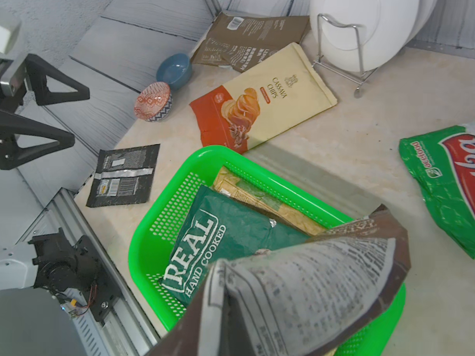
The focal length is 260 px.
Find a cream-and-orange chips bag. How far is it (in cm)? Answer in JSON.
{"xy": [279, 93], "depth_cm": 56.8}
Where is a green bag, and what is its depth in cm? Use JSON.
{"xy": [227, 231], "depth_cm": 42.0}
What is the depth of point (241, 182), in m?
0.456
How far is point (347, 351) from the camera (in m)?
0.300
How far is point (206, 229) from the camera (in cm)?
43.3
